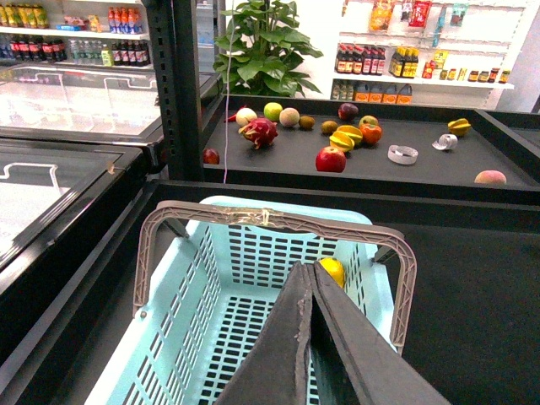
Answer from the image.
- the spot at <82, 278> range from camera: 57 centimeters
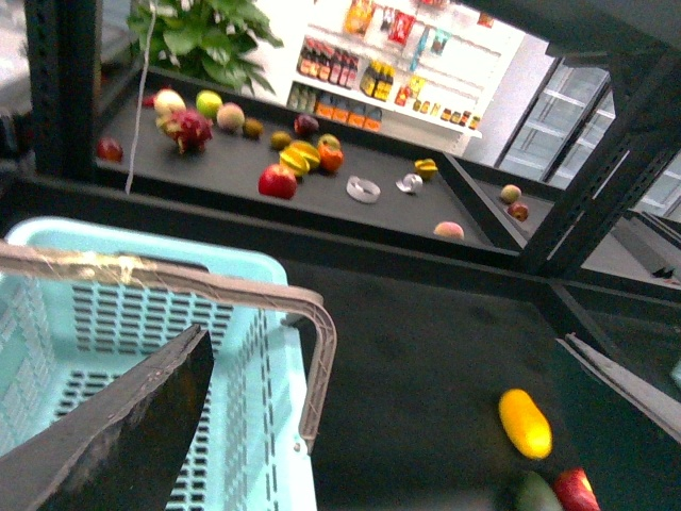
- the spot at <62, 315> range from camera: 49 centimeters
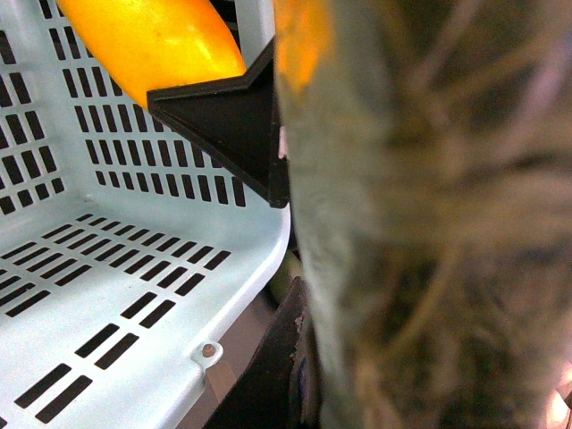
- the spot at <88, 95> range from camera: 28 centimeters
